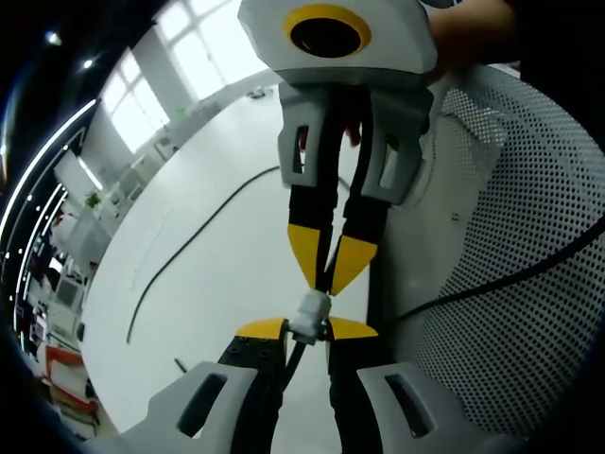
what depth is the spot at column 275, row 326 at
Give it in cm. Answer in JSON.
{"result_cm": 9.2}
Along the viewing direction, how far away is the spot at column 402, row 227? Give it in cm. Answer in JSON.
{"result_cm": 25.6}
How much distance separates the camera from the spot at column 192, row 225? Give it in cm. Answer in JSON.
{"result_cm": 42.8}
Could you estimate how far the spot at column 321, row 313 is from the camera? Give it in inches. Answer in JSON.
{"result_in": 4.3}
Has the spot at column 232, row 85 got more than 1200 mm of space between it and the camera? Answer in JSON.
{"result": true}
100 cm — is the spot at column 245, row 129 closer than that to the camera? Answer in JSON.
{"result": true}
